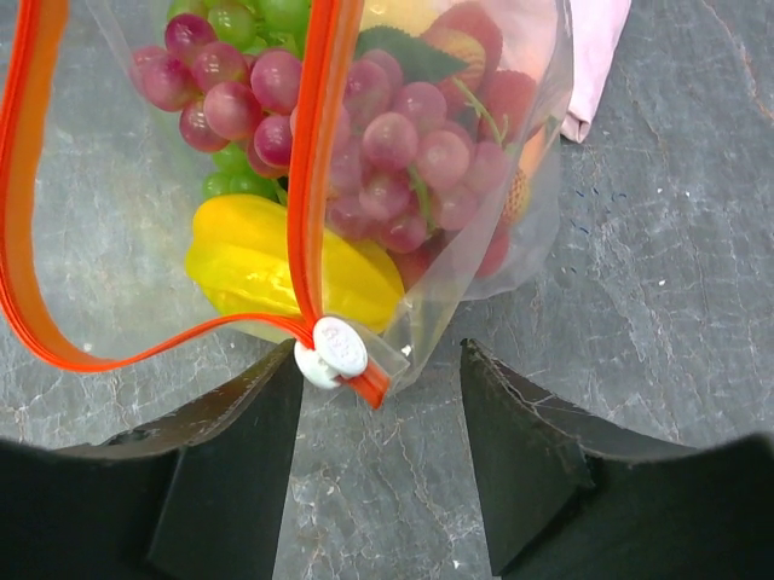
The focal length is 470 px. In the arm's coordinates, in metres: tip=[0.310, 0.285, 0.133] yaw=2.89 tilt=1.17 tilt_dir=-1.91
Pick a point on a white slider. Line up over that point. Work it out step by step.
White slider: pixel (339, 351)
Where the gripper would land: (336, 379)
Gap right in the image ~ -0.017 m
Gap up in the image ~ -0.006 m (measured in the arm's xy plane; from this camera angle, the point appears above the landing spot)
Image right, in the arm's axes = (cos(yaw), sin(yaw)) = (cos(2.89), sin(2.89)) = (-0.969, 0.249)
Image up, in the arm's axes = (-sin(yaw), cos(yaw)) = (-0.249, -0.969)
Move = gap right * image right + gap up * image up = -0.017 * (-0.969, 0.249) + (-0.006) * (-0.249, -0.969) = (0.018, 0.002) m
Goal = tip + move = (0.310, 0.285) + (0.018, 0.002) = (0.328, 0.287) m
Length of the move = sqrt(0.018**2 + 0.002**2) = 0.018 m
Already lined up (within 0.02 m)? 0.018 < 0.02, so yes
